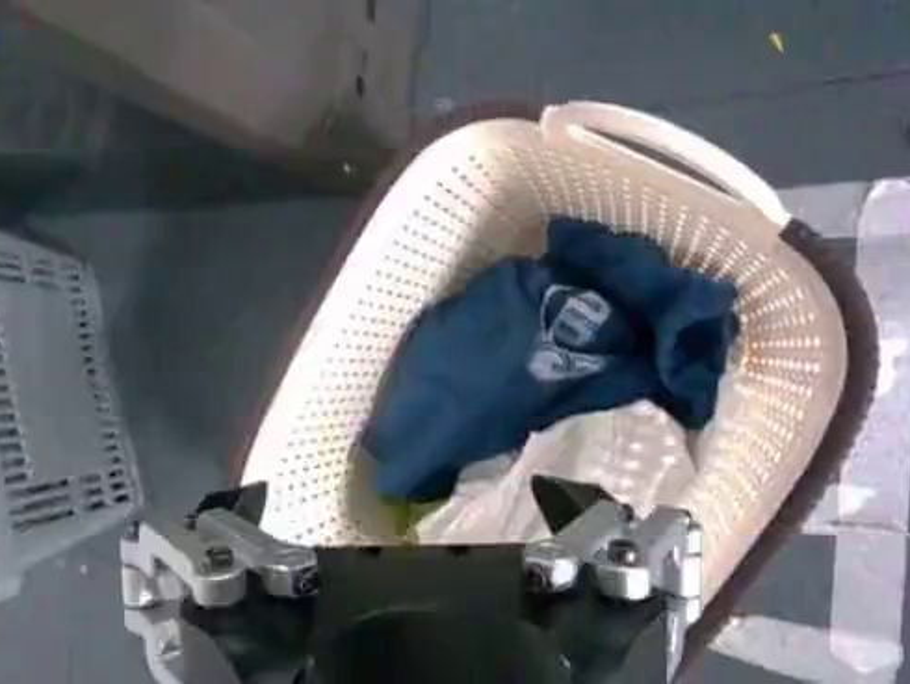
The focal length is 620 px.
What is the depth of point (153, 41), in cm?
30.1
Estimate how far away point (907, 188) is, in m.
0.397
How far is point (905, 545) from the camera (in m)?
0.398
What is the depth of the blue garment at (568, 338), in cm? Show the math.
Physical size ≈ 23.7 cm
Opposite edges: (387, 387), (735, 294)
Size in the image = √((735 − 387)² + (387 − 294)²) = 360 px
Depth = focal length × physical size ÷ size in the image = 620 × 23.7 ÷ 360 = 40.8 cm
